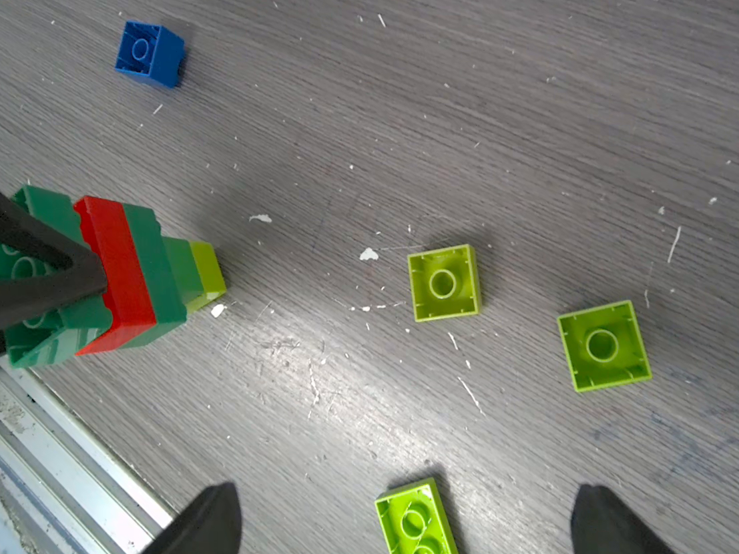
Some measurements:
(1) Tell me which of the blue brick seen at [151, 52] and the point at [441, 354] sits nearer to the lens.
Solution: point at [441, 354]
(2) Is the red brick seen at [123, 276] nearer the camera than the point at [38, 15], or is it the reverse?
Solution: red brick seen at [123, 276]
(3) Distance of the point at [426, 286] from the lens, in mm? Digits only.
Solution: 228
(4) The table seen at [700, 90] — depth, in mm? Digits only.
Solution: 191
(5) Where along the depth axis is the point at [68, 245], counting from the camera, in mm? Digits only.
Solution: 192
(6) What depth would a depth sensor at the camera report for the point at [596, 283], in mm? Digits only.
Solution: 208
